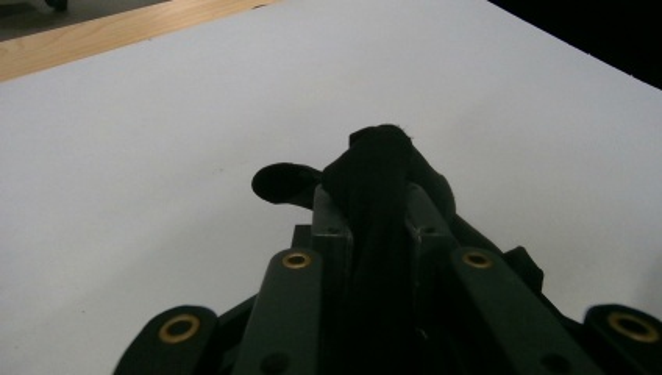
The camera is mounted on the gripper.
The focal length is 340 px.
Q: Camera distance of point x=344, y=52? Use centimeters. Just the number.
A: 34.1
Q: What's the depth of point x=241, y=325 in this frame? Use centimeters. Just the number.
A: 6.8
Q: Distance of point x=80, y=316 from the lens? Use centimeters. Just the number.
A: 17.6
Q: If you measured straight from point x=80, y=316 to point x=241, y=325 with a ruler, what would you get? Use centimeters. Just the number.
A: 16.2
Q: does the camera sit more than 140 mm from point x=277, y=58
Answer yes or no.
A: Yes.
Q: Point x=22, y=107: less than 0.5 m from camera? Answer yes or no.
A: Yes.
